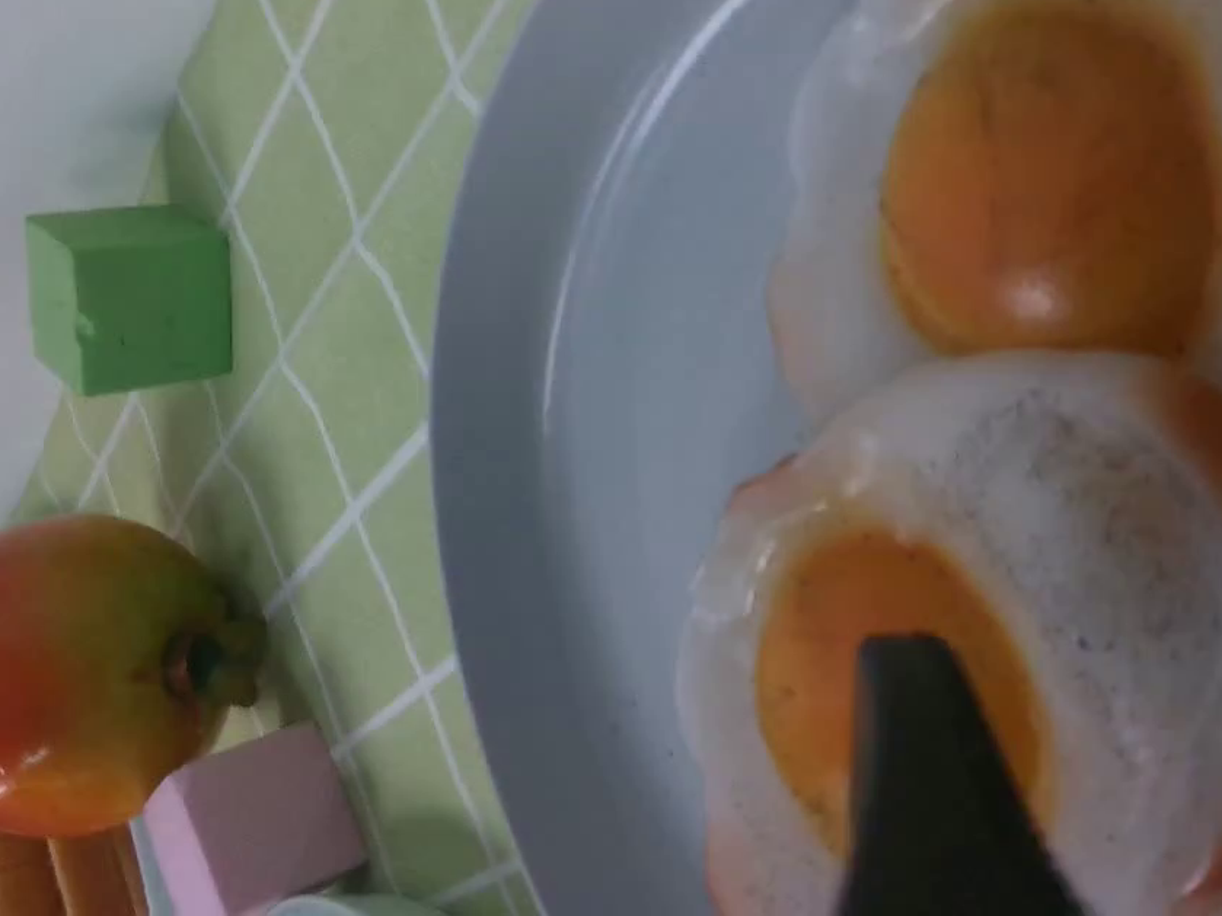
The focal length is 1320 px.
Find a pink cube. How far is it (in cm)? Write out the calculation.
Position in the image: (252, 826)
Edges: (158, 862), (342, 793)
Size in pixels = √((342 − 158)² + (862 − 793)²) = 197 px
Physical size ≈ 4.2 cm
Distance from the camera = focal length × physical size ÷ size in pixels = 1320 × 4.2 ÷ 197 = 28.1 cm
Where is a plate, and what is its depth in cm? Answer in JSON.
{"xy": [609, 393], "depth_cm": 19.6}
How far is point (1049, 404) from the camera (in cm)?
12.0
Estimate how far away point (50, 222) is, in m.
0.301
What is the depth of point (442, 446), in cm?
21.2
